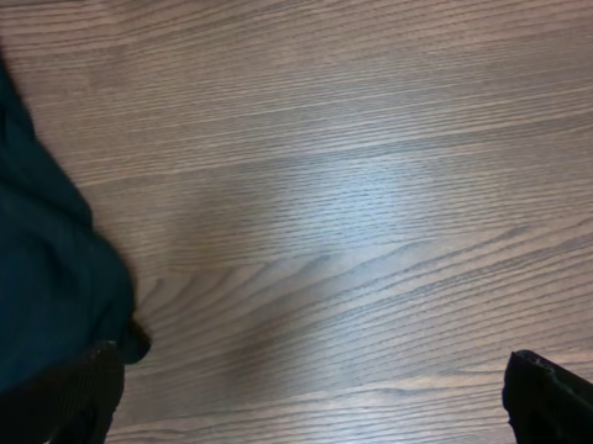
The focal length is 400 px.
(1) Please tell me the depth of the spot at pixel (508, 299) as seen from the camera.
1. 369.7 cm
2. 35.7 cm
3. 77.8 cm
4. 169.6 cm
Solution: 2.
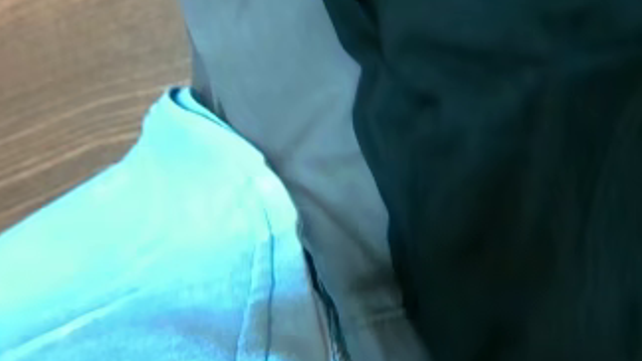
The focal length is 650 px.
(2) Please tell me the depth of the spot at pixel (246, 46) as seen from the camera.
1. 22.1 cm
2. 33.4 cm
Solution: 1.
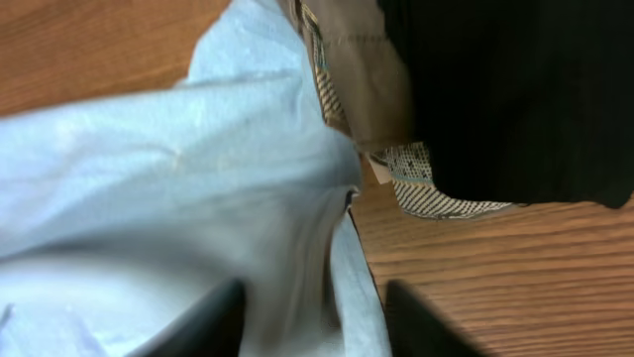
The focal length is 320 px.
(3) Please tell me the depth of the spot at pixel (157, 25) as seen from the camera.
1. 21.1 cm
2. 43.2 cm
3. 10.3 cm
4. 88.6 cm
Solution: 1.
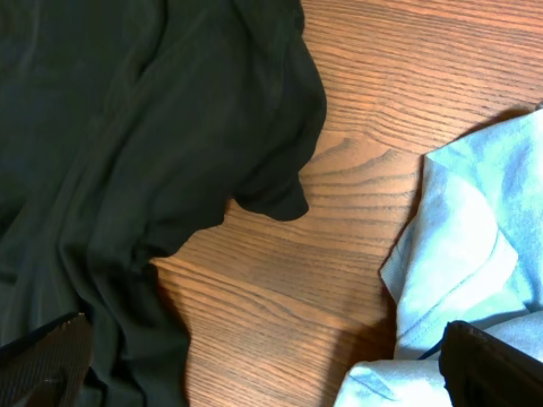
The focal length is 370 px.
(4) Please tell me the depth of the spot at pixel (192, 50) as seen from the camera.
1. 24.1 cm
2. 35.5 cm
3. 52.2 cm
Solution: 1.
